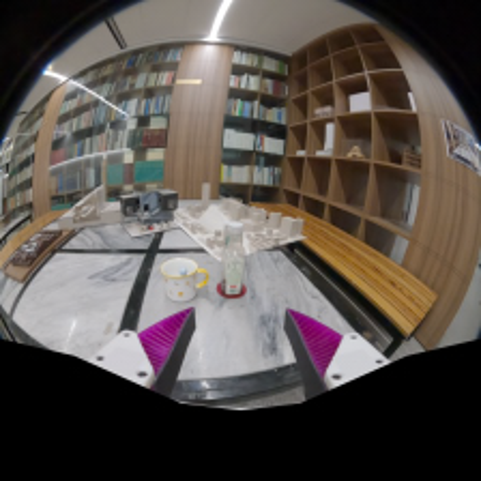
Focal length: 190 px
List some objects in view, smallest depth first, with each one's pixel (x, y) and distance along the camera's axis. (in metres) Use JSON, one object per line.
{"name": "clear glass bottle", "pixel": [232, 252], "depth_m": 0.474}
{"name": "white mug", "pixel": [179, 273], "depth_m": 0.502}
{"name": "wooden bench", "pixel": [396, 293], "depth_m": 0.653}
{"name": "white architectural model", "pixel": [93, 209], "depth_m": 0.910}
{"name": "white architectural model", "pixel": [263, 230], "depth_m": 1.040}
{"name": "wooden bookshelf", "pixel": [260, 196], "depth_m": 3.055}

